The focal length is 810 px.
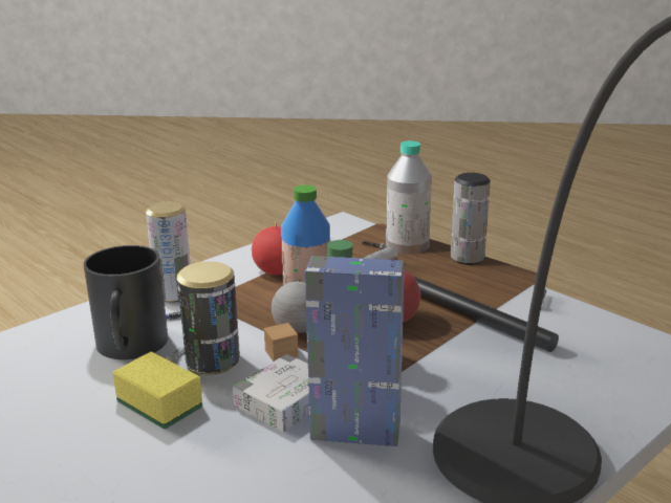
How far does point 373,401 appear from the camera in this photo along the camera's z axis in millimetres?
814

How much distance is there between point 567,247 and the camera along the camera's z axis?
2.855 meters

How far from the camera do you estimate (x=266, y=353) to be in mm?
1005

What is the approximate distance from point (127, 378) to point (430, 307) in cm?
42.7

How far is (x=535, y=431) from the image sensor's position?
0.824m

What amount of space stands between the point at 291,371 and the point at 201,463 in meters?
0.154

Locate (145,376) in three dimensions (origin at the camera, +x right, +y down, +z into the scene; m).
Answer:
(-0.208, 0.137, 0.886)

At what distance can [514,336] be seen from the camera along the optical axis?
40.29 inches

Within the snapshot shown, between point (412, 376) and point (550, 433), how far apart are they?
0.188 metres

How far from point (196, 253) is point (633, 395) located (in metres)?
2.115

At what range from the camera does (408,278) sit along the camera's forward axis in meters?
1.041

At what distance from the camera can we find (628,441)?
0.835 meters

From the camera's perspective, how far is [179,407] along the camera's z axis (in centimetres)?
87.3

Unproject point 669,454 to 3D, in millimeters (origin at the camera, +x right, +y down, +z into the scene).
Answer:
(753, 457, 1805)

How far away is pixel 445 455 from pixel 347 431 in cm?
10.5

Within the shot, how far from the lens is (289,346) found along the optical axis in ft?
3.231

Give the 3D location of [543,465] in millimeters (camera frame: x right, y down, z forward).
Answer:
(201, 207, 774)

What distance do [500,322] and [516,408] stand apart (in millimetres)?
253
